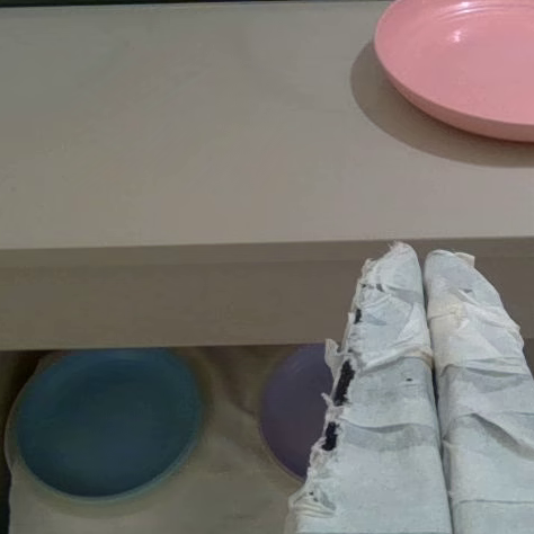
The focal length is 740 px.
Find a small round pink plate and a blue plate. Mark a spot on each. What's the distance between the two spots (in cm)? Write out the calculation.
Small round pink plate: pixel (522, 53), depth ≈ 52.1 cm
Blue plate: pixel (112, 408), depth ≈ 82.9 cm
Difference across the image ≈ 49.2 cm
Depth difference = 82.9 - 52.1 = 30.8 cm
Total distance = √(difference across the image² + depth difference²) = √(49.2² + 30.8²) = 58.0 cm
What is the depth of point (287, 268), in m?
0.411
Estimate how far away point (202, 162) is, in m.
0.444
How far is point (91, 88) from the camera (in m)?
0.501
